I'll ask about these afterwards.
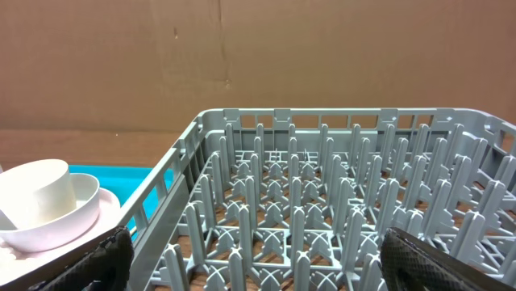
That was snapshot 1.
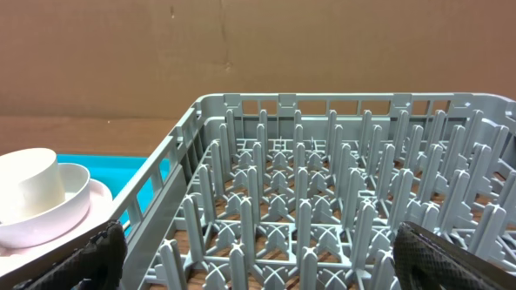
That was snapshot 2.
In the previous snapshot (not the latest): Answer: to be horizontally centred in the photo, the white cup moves right.
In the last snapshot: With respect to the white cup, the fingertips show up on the right side of the frame.
